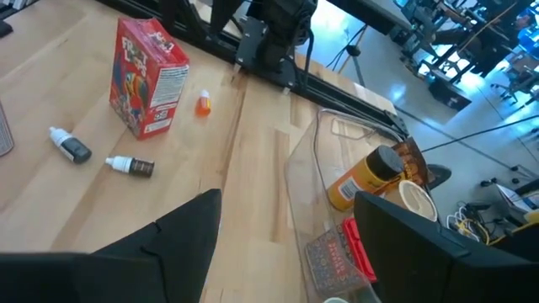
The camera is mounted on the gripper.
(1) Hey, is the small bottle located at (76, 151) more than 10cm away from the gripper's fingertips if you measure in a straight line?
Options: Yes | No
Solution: Yes
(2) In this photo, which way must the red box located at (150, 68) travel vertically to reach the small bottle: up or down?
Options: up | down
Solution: down
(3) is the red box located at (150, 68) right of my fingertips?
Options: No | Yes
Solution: No
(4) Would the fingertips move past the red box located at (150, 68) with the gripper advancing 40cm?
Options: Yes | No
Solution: Yes
